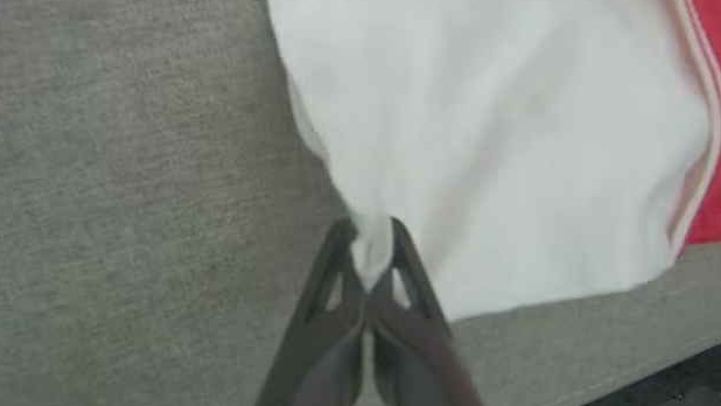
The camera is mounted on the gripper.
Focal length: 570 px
1. Checking: how far is the spot at pixel x=555, y=119 from my camera right now, in mm? A rough figure will do.
It's about 150 mm away.
2. Depth of the spot at pixel x=232, y=344 from the viewer, in mm? A rough figure will do.
140 mm, roughly.
3. Report the depth value at the spot at pixel x=202, y=235. (Unit: mm) A rough figure will do.
133 mm from the camera.
4. Is it the spot at pixel x=468, y=326 or the spot at pixel x=124, y=249 that's farther from the camera?
The spot at pixel x=468, y=326 is further away.
5. Estimate the camera's range to the spot at pixel x=253, y=296. (Unit: mm) A rough figure will do.
It's about 140 mm away.
6. What depth does the camera see the spot at pixel x=15, y=163 at, in mm? A rough figure will do.
119 mm or so.
7. Give the 3D distance separating the spot at pixel x=253, y=296 and the spot at pixel x=468, y=326. (Unit: mm) A rough figure will do.
Approximately 61 mm.
